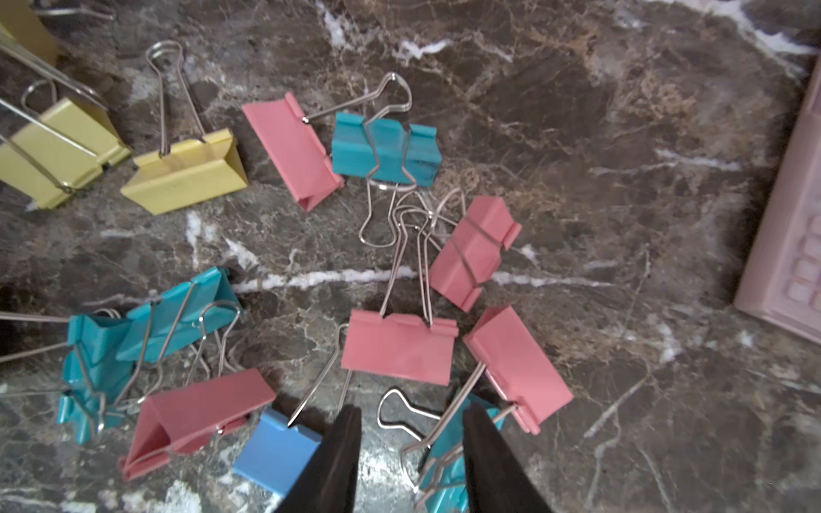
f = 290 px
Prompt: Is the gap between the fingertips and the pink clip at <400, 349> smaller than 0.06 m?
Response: yes

